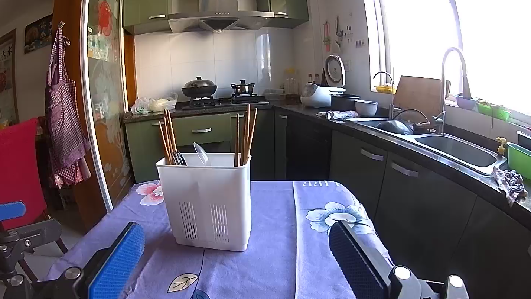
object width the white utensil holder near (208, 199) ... 14 cm
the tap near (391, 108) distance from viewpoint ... 108 cm
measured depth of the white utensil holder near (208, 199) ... 34 cm
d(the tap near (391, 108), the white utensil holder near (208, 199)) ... 127 cm
